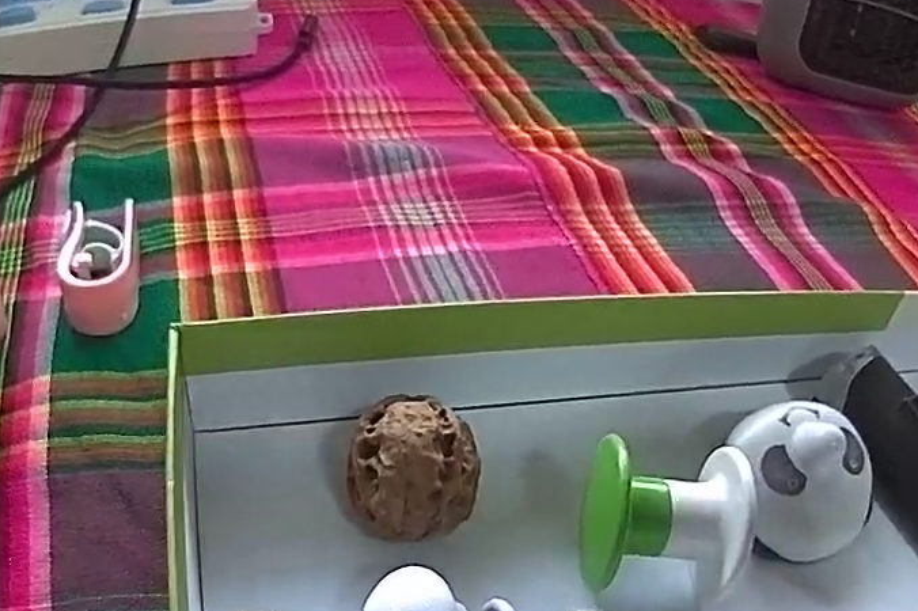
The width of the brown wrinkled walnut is 2.8 centimetres.
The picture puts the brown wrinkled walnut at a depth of 16.7 centimetres.
